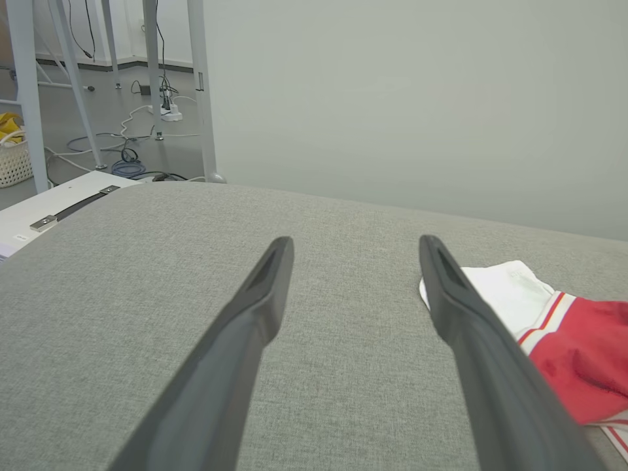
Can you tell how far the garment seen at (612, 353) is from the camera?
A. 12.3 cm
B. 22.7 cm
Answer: B
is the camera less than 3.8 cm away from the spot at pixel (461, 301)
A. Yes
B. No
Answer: B
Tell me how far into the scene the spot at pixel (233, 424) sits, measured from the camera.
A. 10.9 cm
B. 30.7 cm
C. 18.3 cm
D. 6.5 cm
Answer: D
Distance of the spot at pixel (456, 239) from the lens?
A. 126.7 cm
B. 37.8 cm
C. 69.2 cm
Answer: B
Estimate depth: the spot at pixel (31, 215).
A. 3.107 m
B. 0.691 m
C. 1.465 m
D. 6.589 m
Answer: B
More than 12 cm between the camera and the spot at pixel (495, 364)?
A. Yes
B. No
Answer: B
